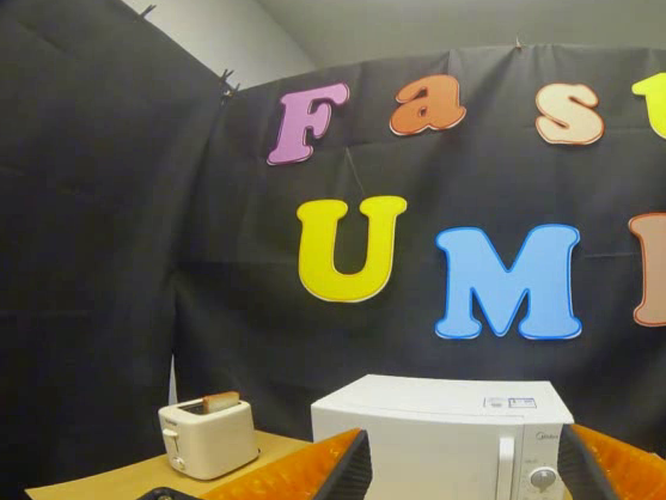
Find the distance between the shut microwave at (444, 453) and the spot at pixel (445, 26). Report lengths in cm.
252.9 cm
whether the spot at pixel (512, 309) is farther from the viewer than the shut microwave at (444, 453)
yes
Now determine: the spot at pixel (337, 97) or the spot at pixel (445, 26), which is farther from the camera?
the spot at pixel (445, 26)
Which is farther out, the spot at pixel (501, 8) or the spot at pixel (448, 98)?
the spot at pixel (501, 8)
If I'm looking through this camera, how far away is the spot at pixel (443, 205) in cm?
93.1 cm
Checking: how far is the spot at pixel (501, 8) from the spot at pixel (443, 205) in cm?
181.3 cm
